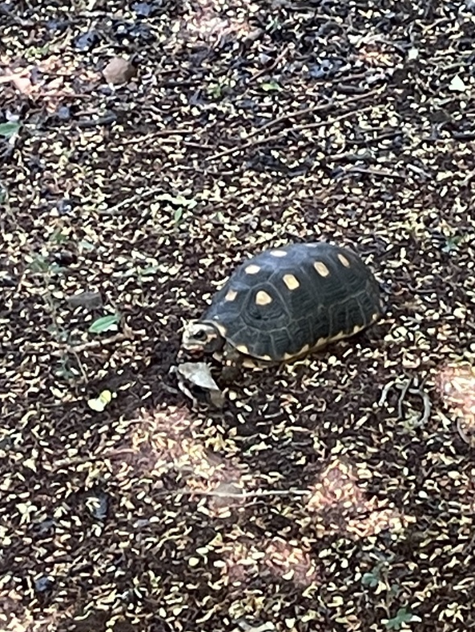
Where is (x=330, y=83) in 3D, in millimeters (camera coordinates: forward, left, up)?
(4701, -391, 978)

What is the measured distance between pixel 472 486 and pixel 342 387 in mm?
509

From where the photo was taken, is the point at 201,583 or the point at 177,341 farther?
the point at 177,341

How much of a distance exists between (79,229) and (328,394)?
4.05 feet

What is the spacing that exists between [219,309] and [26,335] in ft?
2.20

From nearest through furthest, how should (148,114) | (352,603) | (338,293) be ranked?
(352,603) < (338,293) < (148,114)

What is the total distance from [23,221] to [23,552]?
1.51 m

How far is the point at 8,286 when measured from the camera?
382 cm

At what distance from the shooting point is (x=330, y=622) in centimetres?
273

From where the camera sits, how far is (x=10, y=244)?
400cm

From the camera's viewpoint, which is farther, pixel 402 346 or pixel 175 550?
pixel 402 346

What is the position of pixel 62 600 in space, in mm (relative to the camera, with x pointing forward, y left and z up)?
(2830, 441, -719)

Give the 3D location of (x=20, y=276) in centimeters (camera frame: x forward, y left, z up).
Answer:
(386, 75, 14)

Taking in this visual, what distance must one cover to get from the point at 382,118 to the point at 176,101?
33.9 inches

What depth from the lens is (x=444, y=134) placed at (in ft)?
14.4

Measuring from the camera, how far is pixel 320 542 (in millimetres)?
2924

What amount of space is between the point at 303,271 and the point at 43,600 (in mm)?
1235

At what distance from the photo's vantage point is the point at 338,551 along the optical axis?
2898 millimetres

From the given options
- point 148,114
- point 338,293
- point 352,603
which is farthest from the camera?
point 148,114

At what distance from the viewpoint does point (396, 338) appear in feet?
11.5

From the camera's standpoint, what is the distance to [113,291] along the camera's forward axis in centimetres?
376

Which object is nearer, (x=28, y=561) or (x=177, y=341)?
(x=28, y=561)

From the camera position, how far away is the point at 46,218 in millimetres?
4107
